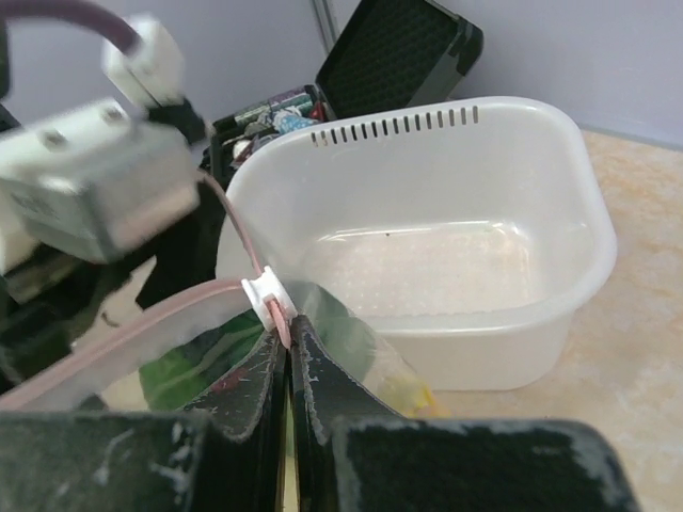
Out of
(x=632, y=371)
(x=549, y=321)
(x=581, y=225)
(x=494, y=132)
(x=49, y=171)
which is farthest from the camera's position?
(x=494, y=132)

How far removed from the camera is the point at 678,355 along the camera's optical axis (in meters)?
0.410

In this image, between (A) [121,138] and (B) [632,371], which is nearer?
(A) [121,138]

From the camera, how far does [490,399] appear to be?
0.420 meters

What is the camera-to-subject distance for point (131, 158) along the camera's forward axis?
0.381 ft

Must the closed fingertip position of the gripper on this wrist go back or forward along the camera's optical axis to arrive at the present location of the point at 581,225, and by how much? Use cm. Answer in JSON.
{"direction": "forward", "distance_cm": 22.4}

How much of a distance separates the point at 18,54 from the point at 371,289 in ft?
2.030

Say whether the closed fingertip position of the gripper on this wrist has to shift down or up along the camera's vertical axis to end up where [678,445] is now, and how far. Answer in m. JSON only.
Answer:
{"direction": "down", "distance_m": 0.121}

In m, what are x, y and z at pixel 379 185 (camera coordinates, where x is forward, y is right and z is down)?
(0.562, 0.044, -0.085)

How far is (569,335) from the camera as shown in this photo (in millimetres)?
444

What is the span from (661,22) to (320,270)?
47.2 centimetres

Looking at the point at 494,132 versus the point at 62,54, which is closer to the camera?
the point at 494,132

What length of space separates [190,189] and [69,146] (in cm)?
3.5

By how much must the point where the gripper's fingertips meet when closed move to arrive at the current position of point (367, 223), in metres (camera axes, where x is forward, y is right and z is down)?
(0.454, 0.049, -0.063)

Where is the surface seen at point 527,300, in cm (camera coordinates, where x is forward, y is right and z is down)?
(48.1, 18.7, 4.5)

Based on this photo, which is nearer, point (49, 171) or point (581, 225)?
point (49, 171)

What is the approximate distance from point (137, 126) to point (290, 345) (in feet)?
0.247

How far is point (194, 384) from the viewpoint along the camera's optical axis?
0.483 ft

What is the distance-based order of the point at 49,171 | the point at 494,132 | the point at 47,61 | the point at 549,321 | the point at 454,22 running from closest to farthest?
the point at 49,171 → the point at 549,321 → the point at 494,132 → the point at 454,22 → the point at 47,61

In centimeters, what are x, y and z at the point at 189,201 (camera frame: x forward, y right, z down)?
(13.9, -4.7, -1.7)

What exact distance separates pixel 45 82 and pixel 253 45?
37.7 cm

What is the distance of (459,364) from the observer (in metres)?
0.370

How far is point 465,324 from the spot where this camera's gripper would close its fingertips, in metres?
0.183

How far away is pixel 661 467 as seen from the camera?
35.5 centimetres

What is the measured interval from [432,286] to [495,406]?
14.9cm

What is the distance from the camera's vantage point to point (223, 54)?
844 mm

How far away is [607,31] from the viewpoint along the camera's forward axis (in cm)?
58.4
